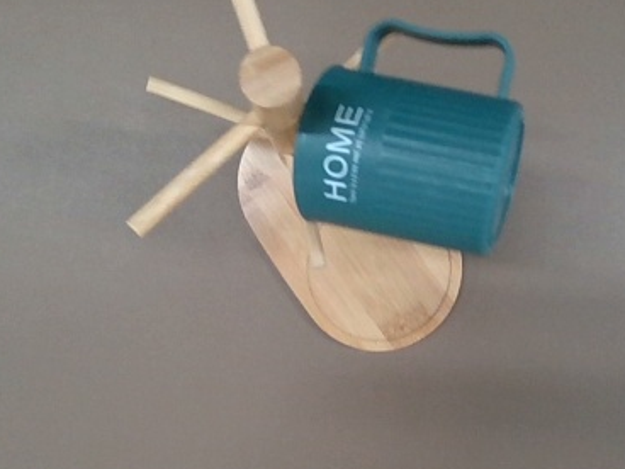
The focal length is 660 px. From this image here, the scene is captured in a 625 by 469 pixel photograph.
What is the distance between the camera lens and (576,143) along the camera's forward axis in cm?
55.2

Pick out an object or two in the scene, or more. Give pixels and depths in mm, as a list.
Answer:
- rack (371, 296): 545 mm
- cup (411, 158): 299 mm

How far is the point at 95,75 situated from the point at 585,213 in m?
0.423

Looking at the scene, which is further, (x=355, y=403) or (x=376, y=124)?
(x=355, y=403)

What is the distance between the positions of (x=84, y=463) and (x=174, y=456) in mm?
77

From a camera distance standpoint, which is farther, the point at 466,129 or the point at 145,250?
the point at 145,250

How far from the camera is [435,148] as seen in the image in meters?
0.295

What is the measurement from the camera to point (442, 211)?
305 millimetres

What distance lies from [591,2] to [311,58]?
9.36 inches

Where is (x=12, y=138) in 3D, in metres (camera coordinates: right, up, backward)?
(-0.246, 0.078, -0.556)

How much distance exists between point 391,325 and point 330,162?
263 millimetres

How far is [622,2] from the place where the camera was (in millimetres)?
551

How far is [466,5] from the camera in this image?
0.552 metres

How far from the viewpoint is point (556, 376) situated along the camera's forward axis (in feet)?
1.819

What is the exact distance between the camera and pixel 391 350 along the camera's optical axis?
55.5 cm

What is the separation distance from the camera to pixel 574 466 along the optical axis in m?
0.555

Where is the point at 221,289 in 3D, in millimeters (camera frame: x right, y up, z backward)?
(-76, -47, -556)
